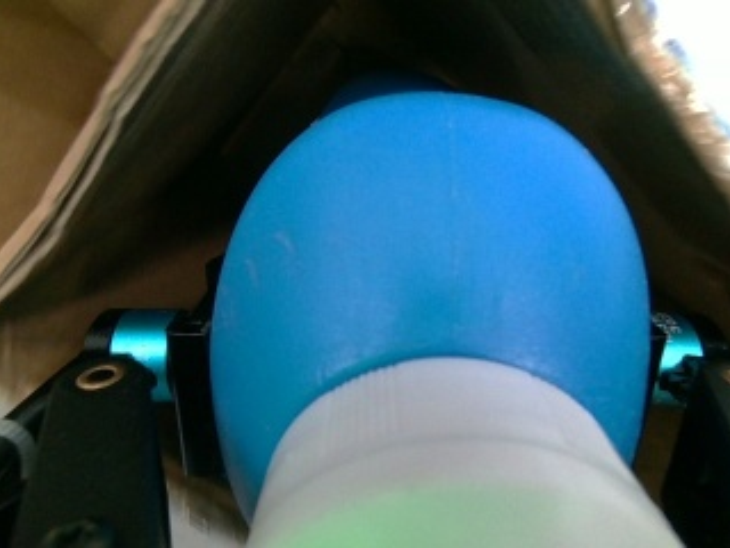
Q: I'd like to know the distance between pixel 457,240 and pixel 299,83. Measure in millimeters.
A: about 157 mm
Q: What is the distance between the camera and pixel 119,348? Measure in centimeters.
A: about 8.1 cm
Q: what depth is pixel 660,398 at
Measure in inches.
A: about 3.3 in
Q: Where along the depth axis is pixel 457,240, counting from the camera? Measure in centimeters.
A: about 6.5 cm
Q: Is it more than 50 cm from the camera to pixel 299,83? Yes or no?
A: no
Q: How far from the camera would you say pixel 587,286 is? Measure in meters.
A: about 0.068 m
